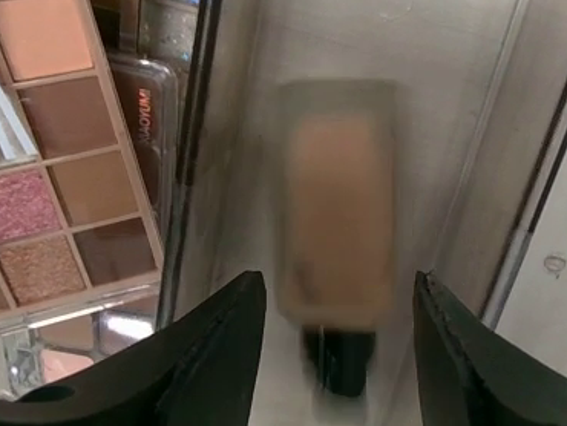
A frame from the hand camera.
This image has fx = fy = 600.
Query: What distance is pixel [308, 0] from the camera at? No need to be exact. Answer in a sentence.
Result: Pixel [308, 0] sits 7 inches from the camera.
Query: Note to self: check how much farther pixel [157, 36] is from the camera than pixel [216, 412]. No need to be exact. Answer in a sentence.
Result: Compared with pixel [216, 412], pixel [157, 36] is farther from the lens by 3 inches.
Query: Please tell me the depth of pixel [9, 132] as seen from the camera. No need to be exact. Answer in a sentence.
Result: Pixel [9, 132] is at a depth of 6 inches.
